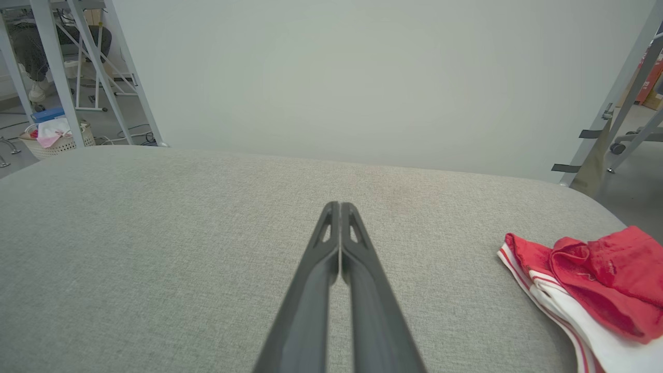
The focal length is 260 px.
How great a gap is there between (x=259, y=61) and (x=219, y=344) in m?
0.62

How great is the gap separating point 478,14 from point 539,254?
19.05 inches

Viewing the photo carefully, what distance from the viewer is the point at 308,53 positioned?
595mm

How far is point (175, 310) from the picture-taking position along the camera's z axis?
227mm

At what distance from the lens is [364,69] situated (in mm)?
592

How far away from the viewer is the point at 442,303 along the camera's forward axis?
0.765ft

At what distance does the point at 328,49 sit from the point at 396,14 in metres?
0.16

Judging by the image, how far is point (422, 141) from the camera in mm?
663

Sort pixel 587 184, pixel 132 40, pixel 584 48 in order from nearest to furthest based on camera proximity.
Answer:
pixel 584 48 → pixel 132 40 → pixel 587 184

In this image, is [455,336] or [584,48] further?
[584,48]

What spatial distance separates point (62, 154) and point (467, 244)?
79.4 cm

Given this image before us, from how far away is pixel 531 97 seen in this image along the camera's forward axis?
0.56m

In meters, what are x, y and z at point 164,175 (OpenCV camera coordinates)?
(-0.274, -0.018, 0.417)

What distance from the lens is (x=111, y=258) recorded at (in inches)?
10.73

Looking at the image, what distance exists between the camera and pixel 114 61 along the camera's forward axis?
2346mm

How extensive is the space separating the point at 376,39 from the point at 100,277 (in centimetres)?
61.6

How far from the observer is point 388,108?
0.63 metres

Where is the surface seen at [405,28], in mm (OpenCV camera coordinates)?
(161, -336, 531)

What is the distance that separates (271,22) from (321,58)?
0.461 ft

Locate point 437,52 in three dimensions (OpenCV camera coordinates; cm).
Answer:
(23.4, -29.2, 54.5)

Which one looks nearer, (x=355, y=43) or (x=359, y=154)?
(x=355, y=43)

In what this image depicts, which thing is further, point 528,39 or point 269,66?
point 269,66

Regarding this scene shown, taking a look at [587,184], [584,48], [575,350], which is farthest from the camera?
[587,184]
